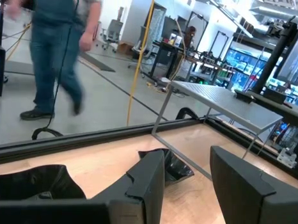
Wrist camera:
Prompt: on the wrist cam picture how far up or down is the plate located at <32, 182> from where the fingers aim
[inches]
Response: down by 4.4 inches

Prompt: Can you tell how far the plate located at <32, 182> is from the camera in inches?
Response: 10.3 inches

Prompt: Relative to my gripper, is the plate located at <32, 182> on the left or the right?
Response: left

